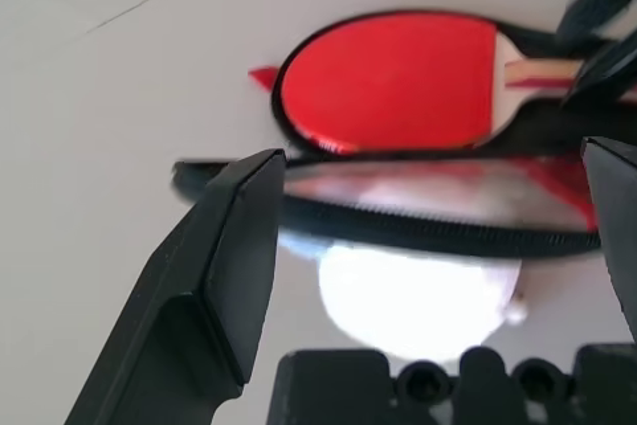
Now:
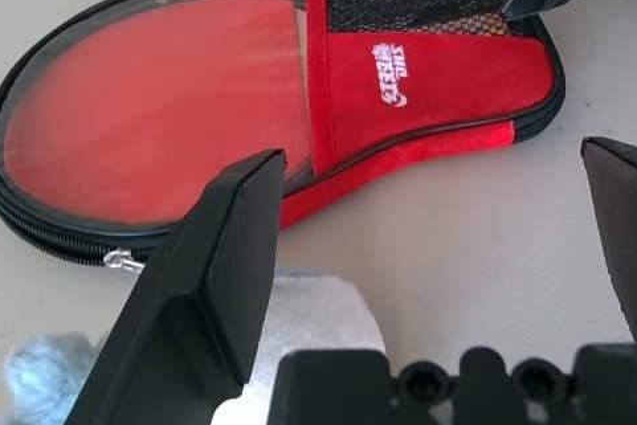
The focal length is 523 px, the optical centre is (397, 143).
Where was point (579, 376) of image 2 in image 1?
on the gripper
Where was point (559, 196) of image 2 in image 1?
out of view
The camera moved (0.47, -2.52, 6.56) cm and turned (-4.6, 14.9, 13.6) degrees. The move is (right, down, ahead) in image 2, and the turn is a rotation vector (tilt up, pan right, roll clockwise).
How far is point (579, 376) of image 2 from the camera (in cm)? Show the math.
Match in image 1: it moves with the camera, so can't triangulate
Estimated depth: about 6.1 cm
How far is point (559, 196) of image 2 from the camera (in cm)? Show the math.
Match in image 1: out of view, so can't triangulate
Estimated depth: about 24.0 cm
